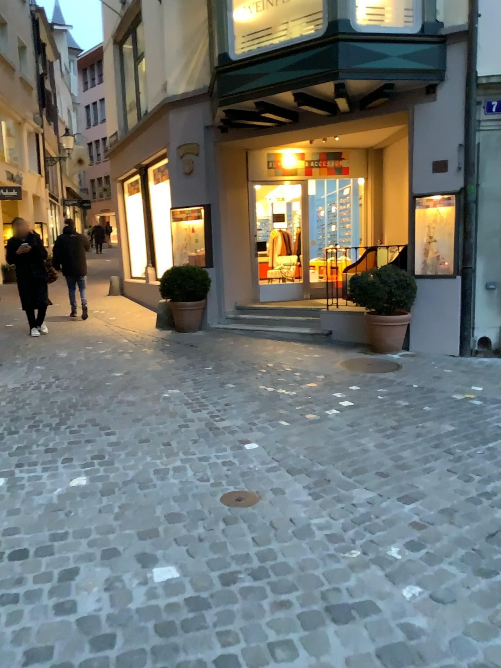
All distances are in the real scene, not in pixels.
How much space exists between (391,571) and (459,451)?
151 cm

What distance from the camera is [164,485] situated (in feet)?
9.94

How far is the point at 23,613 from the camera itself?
1962 millimetres

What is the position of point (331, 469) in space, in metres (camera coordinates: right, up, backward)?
(0.49, -0.85, -3.25)

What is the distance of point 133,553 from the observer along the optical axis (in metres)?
2.35

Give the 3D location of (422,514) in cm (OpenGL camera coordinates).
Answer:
(85, -92, -269)

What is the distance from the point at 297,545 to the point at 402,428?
5.92 feet

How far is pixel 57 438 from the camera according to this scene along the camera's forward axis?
12.4 ft

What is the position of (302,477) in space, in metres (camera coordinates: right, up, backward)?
(0.31, -0.87, -3.14)

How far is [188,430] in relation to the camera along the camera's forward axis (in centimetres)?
394

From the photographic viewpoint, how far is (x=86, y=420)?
13.6 ft

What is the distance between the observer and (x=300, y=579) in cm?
217

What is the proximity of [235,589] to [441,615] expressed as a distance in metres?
0.75

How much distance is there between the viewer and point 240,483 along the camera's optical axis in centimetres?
307

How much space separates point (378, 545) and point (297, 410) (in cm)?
204

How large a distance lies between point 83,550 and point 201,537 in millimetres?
511

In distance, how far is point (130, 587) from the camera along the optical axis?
212cm
